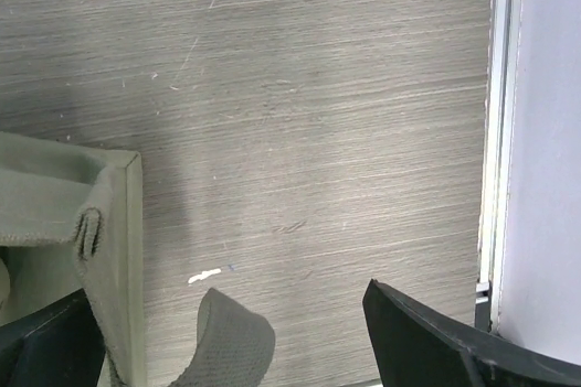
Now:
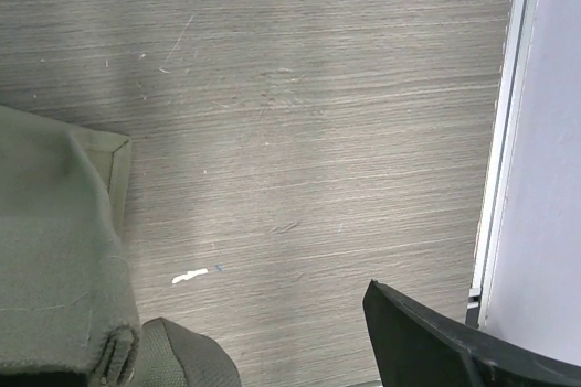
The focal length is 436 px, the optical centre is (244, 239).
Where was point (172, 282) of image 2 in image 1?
[188, 282]
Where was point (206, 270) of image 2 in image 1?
[219, 270]
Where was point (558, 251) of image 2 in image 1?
[560, 242]
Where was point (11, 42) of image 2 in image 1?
[41, 70]
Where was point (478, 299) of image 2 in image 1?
[488, 294]
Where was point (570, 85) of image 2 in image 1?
[556, 81]
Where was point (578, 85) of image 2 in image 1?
[563, 81]
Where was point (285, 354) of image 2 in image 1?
[298, 350]
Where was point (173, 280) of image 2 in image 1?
[189, 280]
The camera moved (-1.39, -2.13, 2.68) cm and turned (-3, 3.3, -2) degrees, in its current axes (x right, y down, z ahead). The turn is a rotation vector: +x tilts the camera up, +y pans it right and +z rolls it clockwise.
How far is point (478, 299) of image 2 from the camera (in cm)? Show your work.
Match in image 1: (488, 294)
Lens distortion: small
Without the rotation = (488, 294) rotated by (3, -3.3, 2) degrees = (453, 277)
Shift in x = 453 - 478 = -25 px
Pixels from centre = 453 - 244 = 209 px
Depth = (focal length × move right - pixels from centre × move ahead) / shift = (436 × (-1.39) - 209 × 2.68) / (-25) = (-606.04 - 560.12) / (-25) = -1166.16 / (-25) = 46.6 cm
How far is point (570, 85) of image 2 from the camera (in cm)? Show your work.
Match in image 1: (556, 81)
Lens distortion: small
Without the rotation = (556, 81) rotated by (3, -3.3, 2) degrees = (531, 72)
Shift in x = 531 - 570 = -39 px
Pixels from centre = 531 - 244 = 287 px
Depth = (focal length × move right - pixels from centre × move ahead) / shift = (436 × (-1.39) - 287 × 2.68) / (-39) = (-606.04 - 769.16) / (-39) = -1375.2 / (-39) = 35.3 cm
